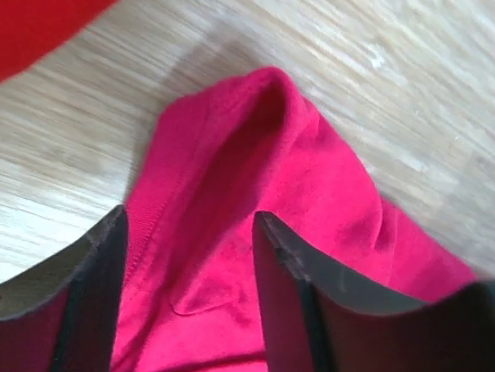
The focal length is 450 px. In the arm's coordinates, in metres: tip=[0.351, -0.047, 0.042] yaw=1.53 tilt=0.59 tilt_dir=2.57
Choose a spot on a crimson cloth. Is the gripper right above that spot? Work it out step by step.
Crimson cloth: pixel (243, 147)
Spot straight below the gripper: (175, 190)
Offset right in the picture ≈ 0.024 m
Offset up in the picture ≈ 0.016 m
Picture right, in the arm's axes = (cos(yaw), sin(yaw)) = (cos(1.53), sin(1.53)) = (0.041, 0.999)
Picture up, in the arm's axes = (-sin(yaw), cos(yaw)) = (-0.999, 0.041)
Move = offset right × picture right + offset up × picture up = 0.024 × (0.041, 0.999) + 0.016 × (-0.999, 0.041) = (-0.015, 0.025) m
New position = tip + move = (0.351, -0.047) + (-0.015, 0.025) = (0.336, -0.022) m
Length of the move = √((-0.015)² + 0.025²) = 0.029 m
Lined up (within 0.02 m)? 0.029 ≥ 0.02, so no
